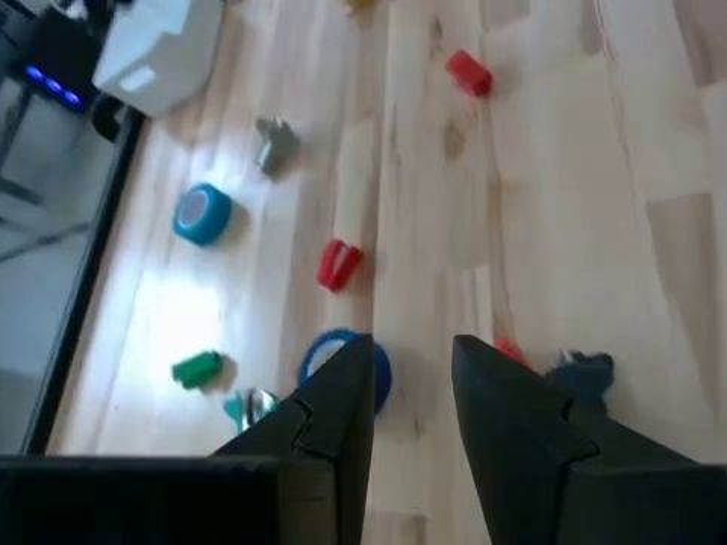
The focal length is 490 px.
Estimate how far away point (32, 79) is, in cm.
314.8
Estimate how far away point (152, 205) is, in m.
0.600
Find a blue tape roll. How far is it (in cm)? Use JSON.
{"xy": [202, 217], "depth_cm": 48.5}
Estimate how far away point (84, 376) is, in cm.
53.7
